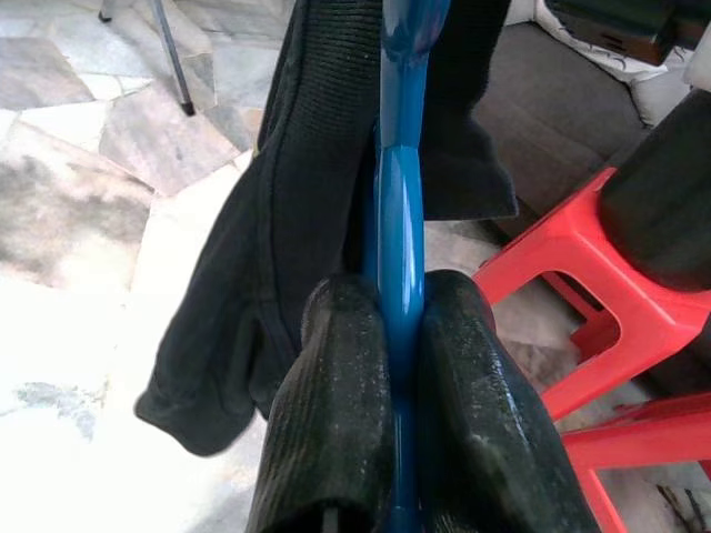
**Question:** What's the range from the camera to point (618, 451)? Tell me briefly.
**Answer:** 33.1 inches, roughly.

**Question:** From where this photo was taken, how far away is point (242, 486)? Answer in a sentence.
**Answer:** Point (242, 486) sits about 29.6 inches away.

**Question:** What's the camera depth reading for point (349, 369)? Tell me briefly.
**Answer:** Around 2.4 inches.

